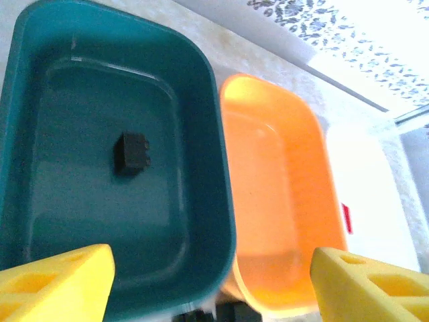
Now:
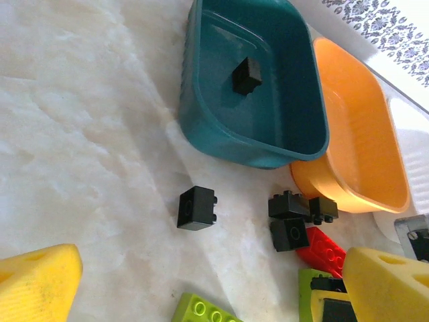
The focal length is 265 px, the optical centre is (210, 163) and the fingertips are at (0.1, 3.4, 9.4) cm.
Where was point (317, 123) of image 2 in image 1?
[222, 221]
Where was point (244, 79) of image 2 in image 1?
[123, 166]
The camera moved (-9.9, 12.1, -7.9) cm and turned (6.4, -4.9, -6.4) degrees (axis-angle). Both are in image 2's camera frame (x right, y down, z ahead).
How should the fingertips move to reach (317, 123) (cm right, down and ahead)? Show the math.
In image 1: (222, 221)
Lens distortion: small
Without the rotation = (222, 221) rotated by (-6.4, 4.9, 6.4) degrees = (237, 256)
Shift in y = 256 - 123 = 133 px
Pixels from centre = 256 - 163 = 93 px
Depth = (focal length × move down - pixels from centre × move ahead) / shift = (265 × 12.1 - 93 × (-7.9)) / 133 = (3206.5 - (-734.7)) / 133 = 3941.2 / 133 = 29.6 cm
Right of the camera ≈ 12.1 cm
Down from the camera ≈ -4.5 cm
Offset = (right, down, depth) - fingertips = (12.1, -4.5, 29.6) - (0.1, 3.4, 9.4) = (12.0, -7.9, 20.2) cm
Between the fingers? no
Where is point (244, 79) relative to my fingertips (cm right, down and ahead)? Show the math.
In image 1: (123, 166)
Lens distortion: small
Without the rotation = (123, 166) rotated by (-6.4, 4.9, 6.4) degrees = (146, 187)
Shift in y = 187 - 79 = 108 px
Pixels from centre = 187 - 163 = 24 px
Depth = (focal length × move down - pixels from centre × move ahead) / shift = (265 × 12.1 - 24 × (-7.9)) / 108 = (3206.5 - (-189.6)) / 108 = 3396.1 / 108 = 31.4 cm
Right of the camera = (x - centre x) × depth / focal length = (244 - 210) × 31.4 / 265 = 4.0 cm
Down from the camera = (y - centre y) × depth / focal length = (79 - 163) × 31.4 / 265 = -10.0 cm
Offset = (right, down, depth) - fingertips = (4.0, -10.0, 31.4) - (0.1, 3.4, 9.4) = (3.9, -13.4, 22.0) cm
Between the fingers? no
